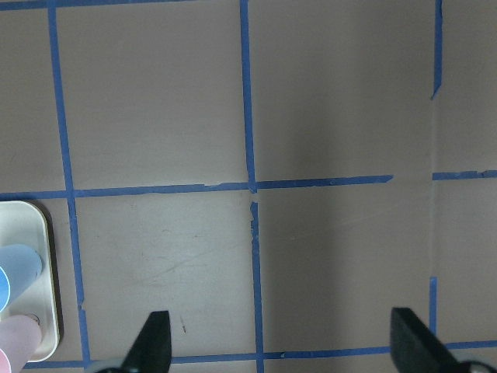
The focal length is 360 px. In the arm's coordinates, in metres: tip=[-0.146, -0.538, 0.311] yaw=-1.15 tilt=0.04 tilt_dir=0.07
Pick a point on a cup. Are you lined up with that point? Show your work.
Cup: at (19, 260)
Where the gripper would land: (258, 214)
Error right in the picture ≈ -0.292 m
Error up in the picture ≈ -0.043 m
Picture right, in the arm's axes = (cos(yaw), sin(yaw)) = (cos(-1.15), sin(-1.15)) = (0.408, -0.913)
Picture up, in the arm's axes = (-sin(yaw), cos(yaw)) = (0.913, 0.408)
Move = error right * picture right + error up * picture up = -0.292 * (0.408, -0.913) + (-0.043) * (0.913, 0.408) = (-0.158, 0.249) m
New position = tip + move = (-0.146, -0.538) + (-0.158, 0.249) = (-0.304, -0.289) m
Length of the move = sqrt((-0.158)^2 + 0.249^2) = 0.295 m
Lined up (within 0.02 m)? 0.295 >= 0.02, so no
